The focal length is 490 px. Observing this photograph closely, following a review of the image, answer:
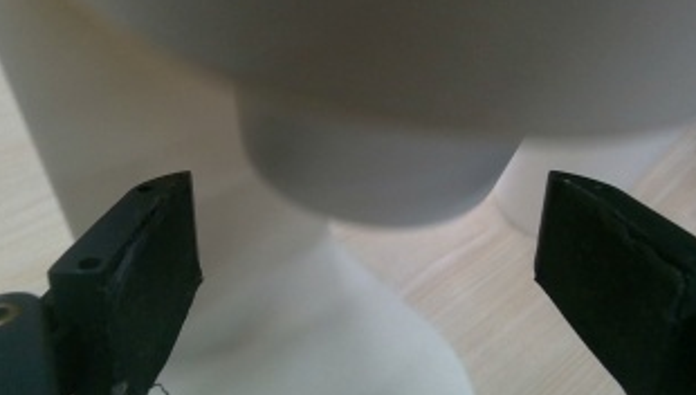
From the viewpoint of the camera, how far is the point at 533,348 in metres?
0.23

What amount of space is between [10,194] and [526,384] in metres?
0.27

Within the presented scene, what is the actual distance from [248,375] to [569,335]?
0.15 m

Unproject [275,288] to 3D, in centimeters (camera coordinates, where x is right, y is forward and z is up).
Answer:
(-3.2, 21.3, -3.9)

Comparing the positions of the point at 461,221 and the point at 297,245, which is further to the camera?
the point at 461,221

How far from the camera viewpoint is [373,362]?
0.20m

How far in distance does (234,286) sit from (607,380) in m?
0.16

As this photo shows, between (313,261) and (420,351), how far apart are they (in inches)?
2.37

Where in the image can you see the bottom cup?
(371, 164)

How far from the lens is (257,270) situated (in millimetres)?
209

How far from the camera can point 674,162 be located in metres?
0.33

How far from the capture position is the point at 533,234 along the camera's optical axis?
272 mm

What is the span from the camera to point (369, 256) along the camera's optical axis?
9.74 inches

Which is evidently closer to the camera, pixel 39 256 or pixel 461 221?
pixel 39 256

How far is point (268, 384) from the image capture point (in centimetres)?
18.8

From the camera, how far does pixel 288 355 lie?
196 mm

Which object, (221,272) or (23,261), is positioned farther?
(23,261)

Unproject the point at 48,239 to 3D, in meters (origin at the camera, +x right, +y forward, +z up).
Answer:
(-0.147, 0.230, -0.020)
